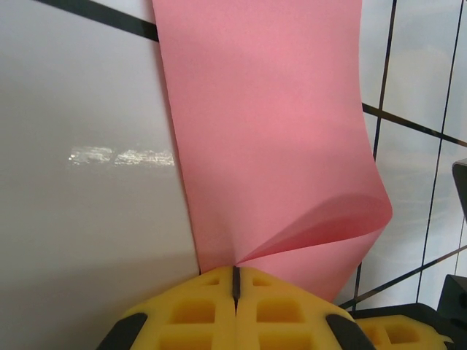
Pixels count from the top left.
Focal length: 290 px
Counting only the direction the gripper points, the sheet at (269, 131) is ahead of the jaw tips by 26 mm.
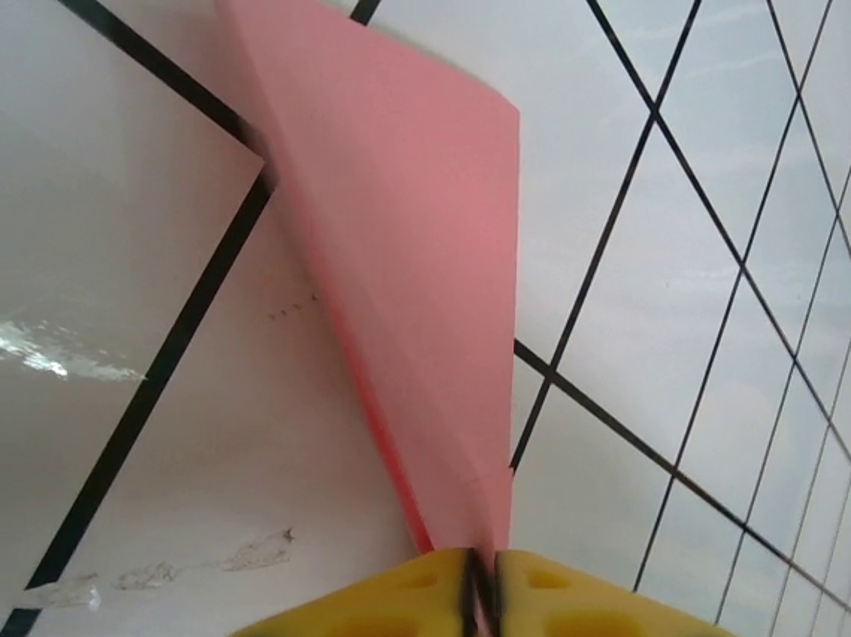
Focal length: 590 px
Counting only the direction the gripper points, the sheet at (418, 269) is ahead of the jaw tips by 66 mm.
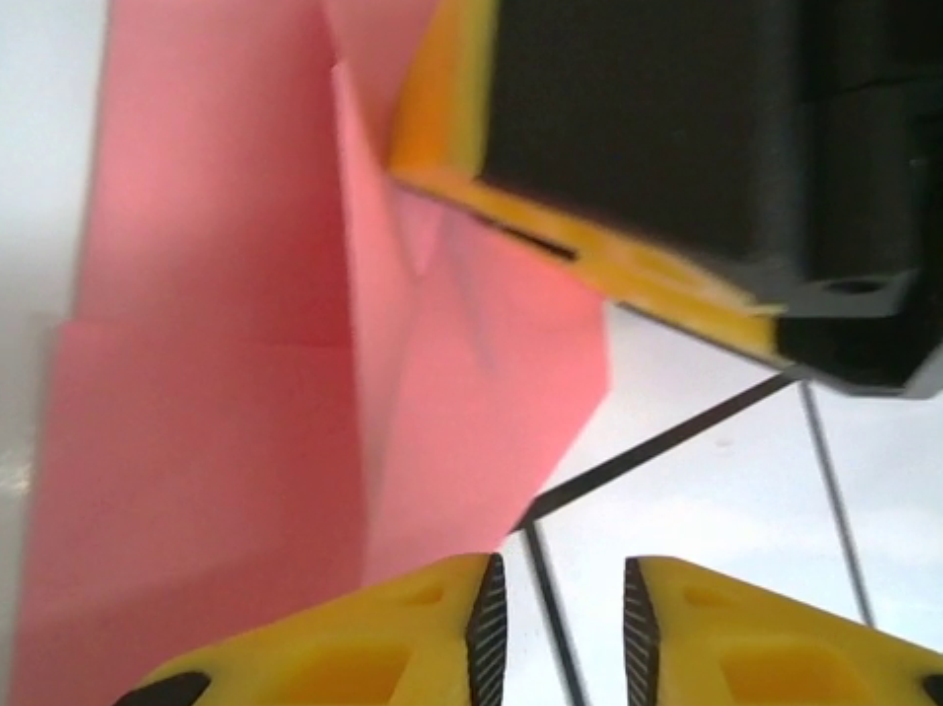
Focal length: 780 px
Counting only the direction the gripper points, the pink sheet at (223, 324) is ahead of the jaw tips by 28 mm.
